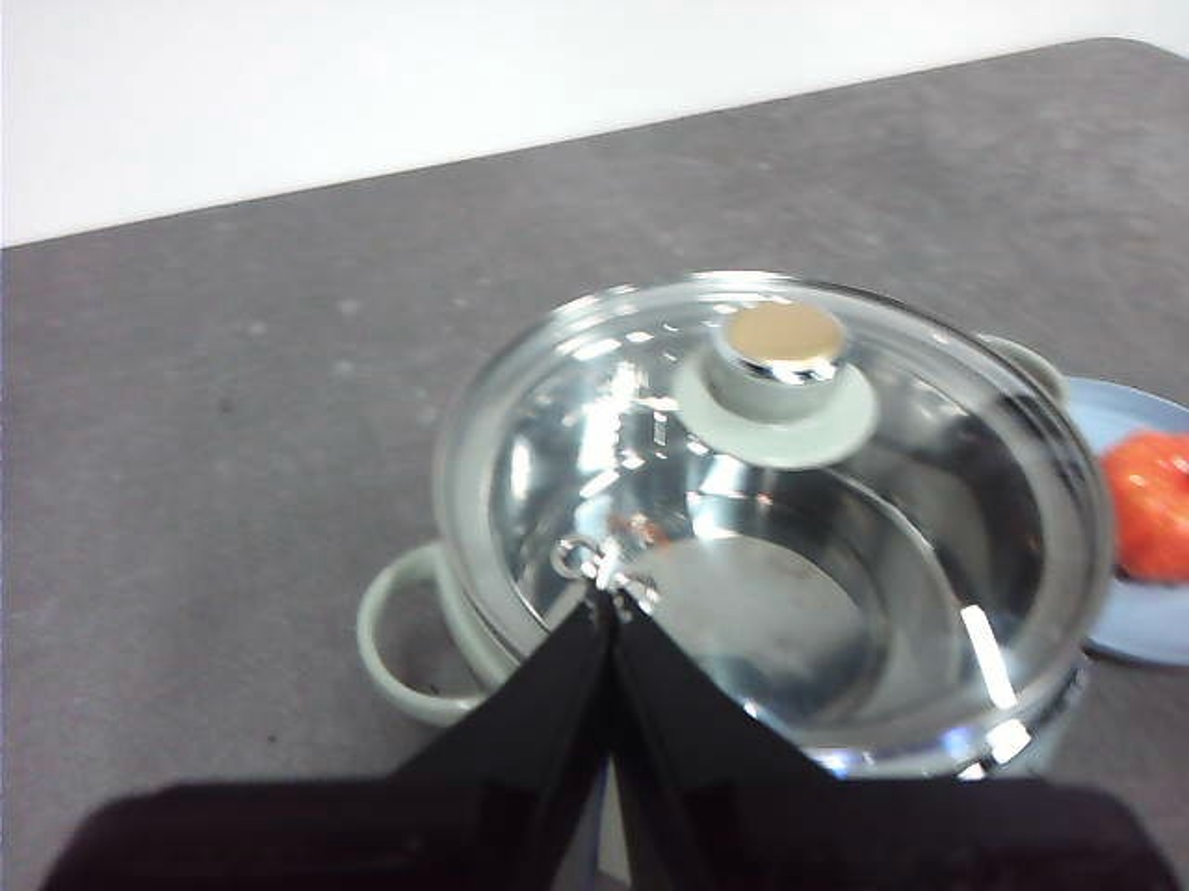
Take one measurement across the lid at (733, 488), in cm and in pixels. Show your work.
Physical size ≈ 23.6 cm
Edge pixels: (467, 390), (1089, 619)
Size in pixels = √((1089 − 467)² + (619 − 390)²) = 663 px
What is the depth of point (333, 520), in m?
0.480
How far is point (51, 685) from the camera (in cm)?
40.6
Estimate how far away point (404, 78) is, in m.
0.729
